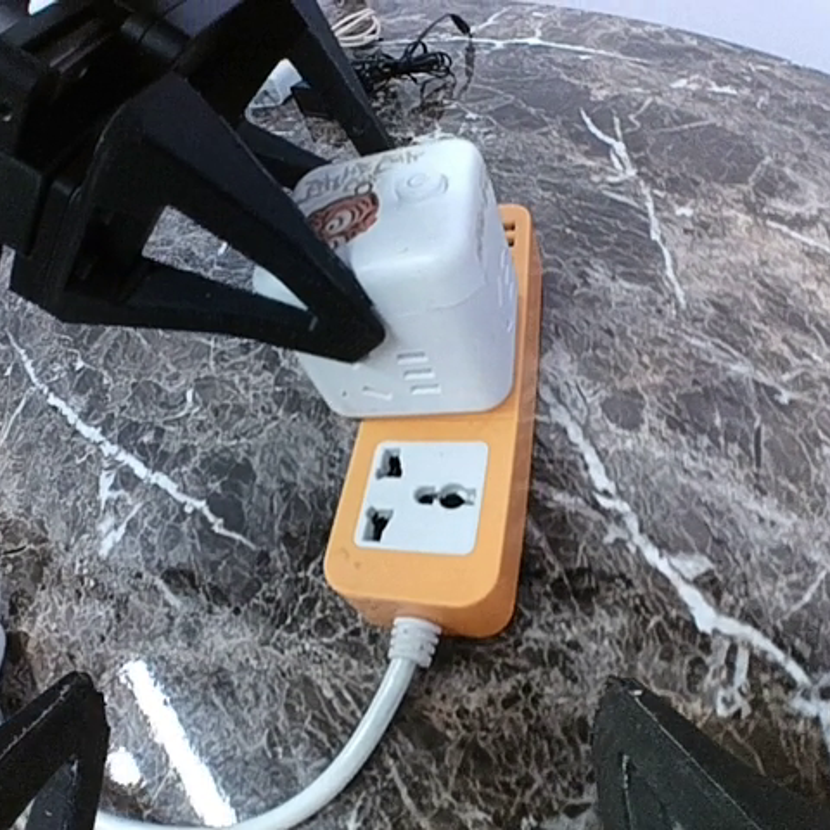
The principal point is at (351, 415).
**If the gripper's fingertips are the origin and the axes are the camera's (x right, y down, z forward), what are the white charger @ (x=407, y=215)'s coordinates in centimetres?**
1.3, -9.9, 3.8

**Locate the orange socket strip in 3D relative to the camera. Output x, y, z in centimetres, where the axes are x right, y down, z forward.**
2.6, 4.3, 13.9

